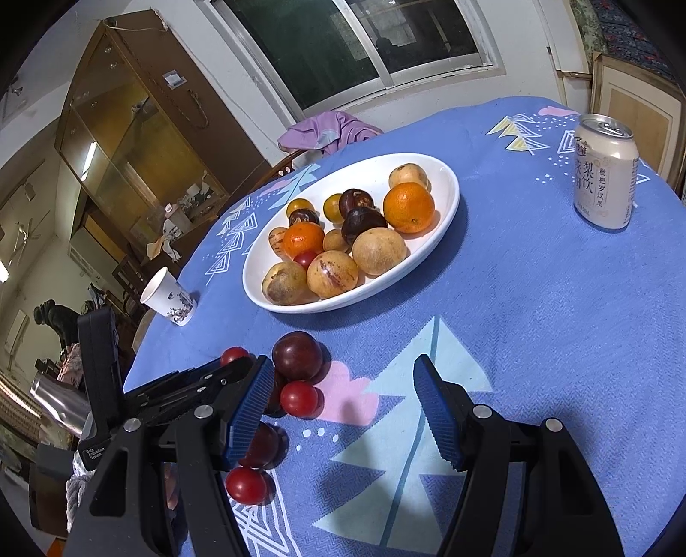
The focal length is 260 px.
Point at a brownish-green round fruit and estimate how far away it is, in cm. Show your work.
Pixel: (380, 250)
Edge pixels: (356, 264), (400, 235)
Span in pixels = √((400 − 356)² + (264 − 235)²) = 53 px
Actual span ≈ 4.3 cm
Depth = focal length × actual span / span in pixels = 260 × 4.3 / 53 = 21.1 cm
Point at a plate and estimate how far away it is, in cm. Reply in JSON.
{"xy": [368, 175], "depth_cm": 34.2}
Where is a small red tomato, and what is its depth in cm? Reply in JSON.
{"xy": [299, 397], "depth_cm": 17.1}
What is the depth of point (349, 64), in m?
0.986
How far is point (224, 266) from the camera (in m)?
0.433
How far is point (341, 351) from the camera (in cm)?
20.6
